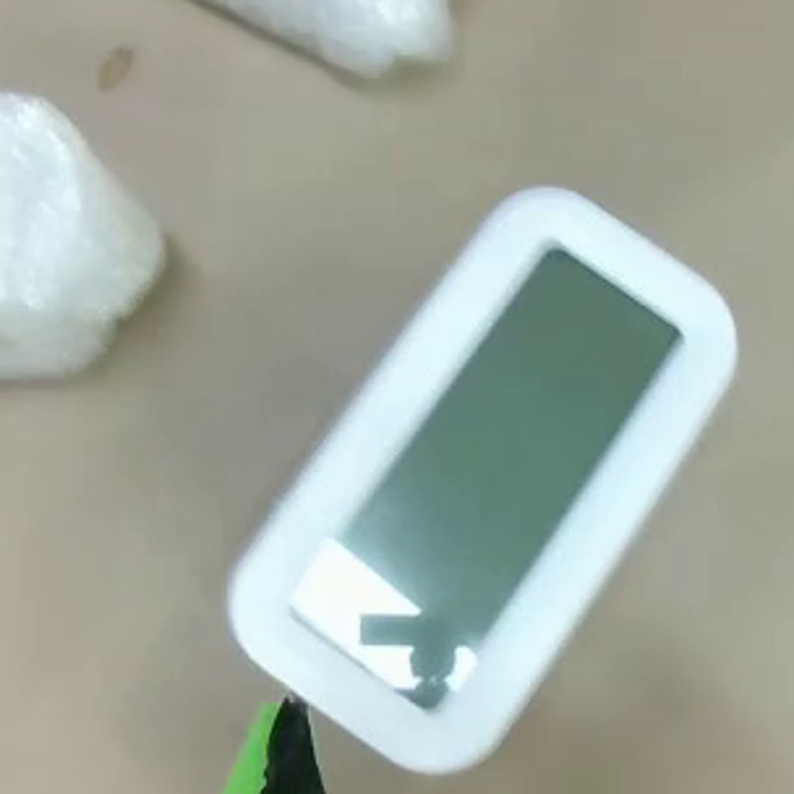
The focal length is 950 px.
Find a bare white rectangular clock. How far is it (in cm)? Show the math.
Location: (419, 581)
Endpoints: (327, 713), (650, 240)
Size in the image = √((650 - 327)² + (713 - 240)²) = 573 px
Real size ≈ 13.4 cm
Distance = focal length · real size / size in the image = 950 · 13.4 / 573 = 22.2 cm
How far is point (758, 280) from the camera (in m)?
0.276
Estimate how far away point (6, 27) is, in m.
0.267
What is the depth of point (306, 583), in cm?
20.4
